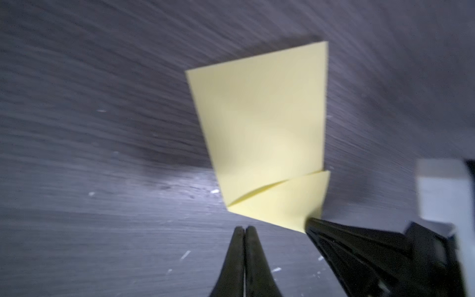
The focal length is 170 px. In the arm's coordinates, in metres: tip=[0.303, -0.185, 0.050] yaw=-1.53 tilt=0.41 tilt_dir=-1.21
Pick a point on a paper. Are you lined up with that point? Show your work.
Paper: at (259, 120)
Where the gripper would land: (220, 196)
Offset right in the image: about 0.030 m
Offset up in the image: about 0.054 m
Image right, in the arm's axes = (cos(yaw), sin(yaw)) = (cos(-1.53), sin(-1.53)) = (0.041, -0.999)
Image up, in the arm's axes = (-sin(yaw), cos(yaw)) = (0.999, 0.041)
Move = offset right * image right + offset up * image up = 0.030 * (0.041, -0.999) + 0.054 * (0.999, 0.041) = (0.055, -0.028) m
New position = tip + move = (0.303, -0.185) + (0.055, -0.028) = (0.358, -0.213) m
Distance to move = sqrt(0.055^2 + (-0.028)^2) = 0.062 m
Lined up (within 0.02 m)? 0.062 >= 0.02, so no
